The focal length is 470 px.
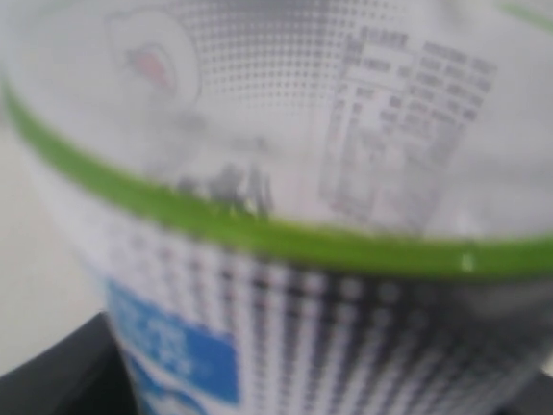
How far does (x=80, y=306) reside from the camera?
0.214 meters

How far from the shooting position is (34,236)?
0.816 ft

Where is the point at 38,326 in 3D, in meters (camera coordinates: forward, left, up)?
(0.209, 0.102, -0.051)

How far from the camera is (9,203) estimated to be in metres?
0.270

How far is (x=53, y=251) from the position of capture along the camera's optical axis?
0.239m

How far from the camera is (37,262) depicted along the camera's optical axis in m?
0.236

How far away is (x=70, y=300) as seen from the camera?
217mm

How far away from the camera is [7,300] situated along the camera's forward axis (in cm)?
22.2

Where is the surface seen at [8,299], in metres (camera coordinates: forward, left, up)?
(0.222, 0.122, -0.042)

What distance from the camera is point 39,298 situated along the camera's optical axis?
8.64 inches

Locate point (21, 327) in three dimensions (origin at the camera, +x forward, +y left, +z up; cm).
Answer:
(21.0, 10.9, -5.1)

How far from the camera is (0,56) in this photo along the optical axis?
389mm
